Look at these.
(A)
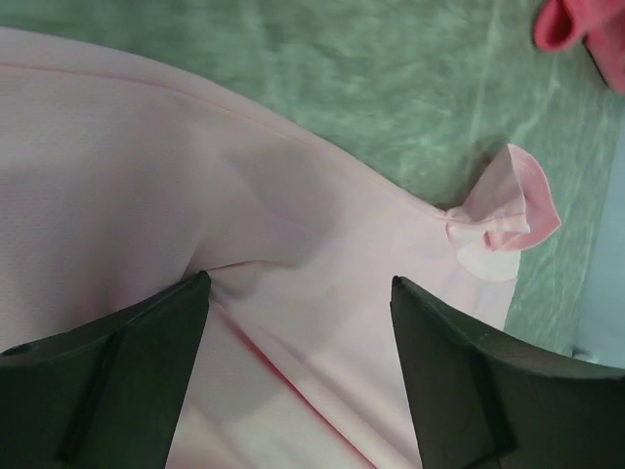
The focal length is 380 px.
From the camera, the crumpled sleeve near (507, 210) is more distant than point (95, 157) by one hundred thirty-seven millimetres.
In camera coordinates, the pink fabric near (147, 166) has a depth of one hundred twenty-six millimetres.
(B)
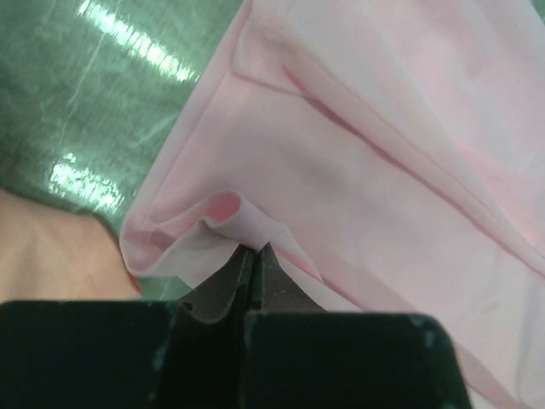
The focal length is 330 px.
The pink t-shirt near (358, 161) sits two hundred nine millimetres from the camera.
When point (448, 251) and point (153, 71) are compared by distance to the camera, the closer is point (153, 71).
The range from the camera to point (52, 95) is one hundred fifty-six millimetres.
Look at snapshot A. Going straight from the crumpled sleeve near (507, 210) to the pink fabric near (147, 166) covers two hundred twenty-four millimetres.
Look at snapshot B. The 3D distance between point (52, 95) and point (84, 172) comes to thirty-nine millimetres.
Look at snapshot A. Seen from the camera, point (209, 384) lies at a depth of one hundred fifty-nine millimetres.
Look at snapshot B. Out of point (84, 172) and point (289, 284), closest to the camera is point (289, 284).
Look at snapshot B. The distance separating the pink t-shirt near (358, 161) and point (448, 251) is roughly one hundred ten millimetres.
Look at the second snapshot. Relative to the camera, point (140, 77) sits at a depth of one hundred sixty-four millimetres.
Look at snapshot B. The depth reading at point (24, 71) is one hundred fifty-one millimetres.
